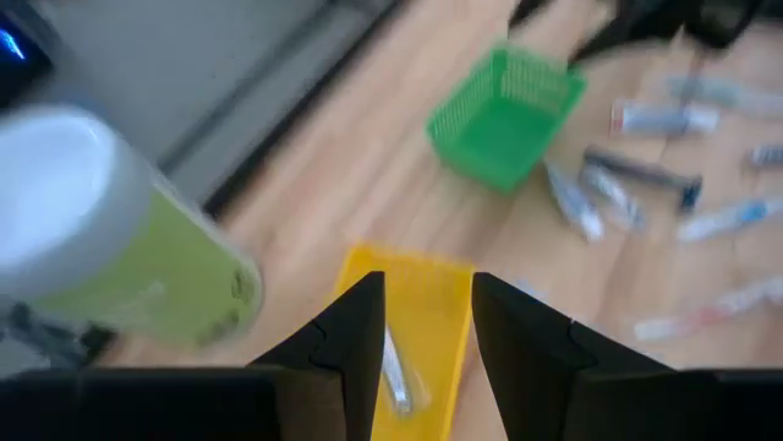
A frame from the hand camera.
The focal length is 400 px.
How far should the hand move laterally to line up with the basket located at <496, 123>?
(A) right by 4.2 in
(B) left by 4.2 in
A
Estimate the camera's range to the basket located at <496, 123>.
(A) 18.2 in
(B) 34.2 in
A
The basket located at <496, 123>: how far above or below the gripper axis, as the wrist camera sees it, in inches?
Up by 0.3 in.
